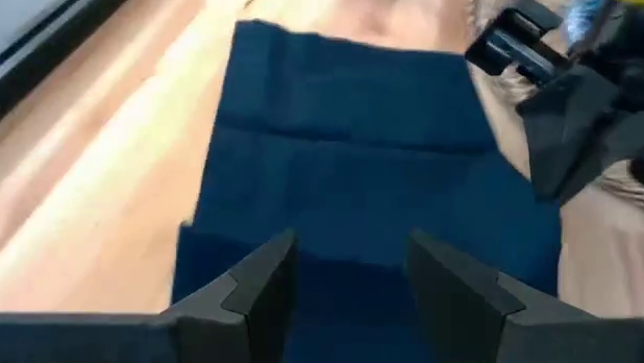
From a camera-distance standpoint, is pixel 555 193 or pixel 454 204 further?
pixel 454 204

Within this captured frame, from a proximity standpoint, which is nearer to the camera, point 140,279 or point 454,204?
point 140,279

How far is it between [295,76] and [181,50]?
0.308 feet

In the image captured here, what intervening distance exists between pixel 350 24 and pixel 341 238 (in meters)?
0.228

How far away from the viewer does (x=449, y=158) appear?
0.279 metres

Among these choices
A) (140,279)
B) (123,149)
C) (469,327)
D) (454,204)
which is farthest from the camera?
(454,204)

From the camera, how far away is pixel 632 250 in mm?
279

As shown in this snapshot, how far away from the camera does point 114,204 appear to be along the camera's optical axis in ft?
0.659

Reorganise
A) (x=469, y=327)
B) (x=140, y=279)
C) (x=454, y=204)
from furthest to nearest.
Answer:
(x=454, y=204) → (x=140, y=279) → (x=469, y=327)

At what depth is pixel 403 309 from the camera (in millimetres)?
210

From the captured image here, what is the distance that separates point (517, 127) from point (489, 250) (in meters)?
0.144

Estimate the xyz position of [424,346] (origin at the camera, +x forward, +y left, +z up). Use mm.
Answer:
(202, -62, -99)

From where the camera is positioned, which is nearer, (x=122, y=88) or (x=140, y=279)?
(x=140, y=279)

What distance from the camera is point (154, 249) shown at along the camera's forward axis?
0.636 feet

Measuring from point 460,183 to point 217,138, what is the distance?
18.9 centimetres

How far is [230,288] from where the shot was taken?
6.5 cm

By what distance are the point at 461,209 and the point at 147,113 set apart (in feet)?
0.786

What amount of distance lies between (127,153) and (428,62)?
0.915 feet

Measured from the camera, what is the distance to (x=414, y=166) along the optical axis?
10.48 inches

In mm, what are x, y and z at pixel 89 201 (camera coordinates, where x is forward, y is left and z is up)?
(198, 138, -12)

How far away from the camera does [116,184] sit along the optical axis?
207 millimetres

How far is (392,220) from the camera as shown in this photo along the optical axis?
239 mm

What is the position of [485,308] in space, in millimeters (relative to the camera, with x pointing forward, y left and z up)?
(64, -31, -24)
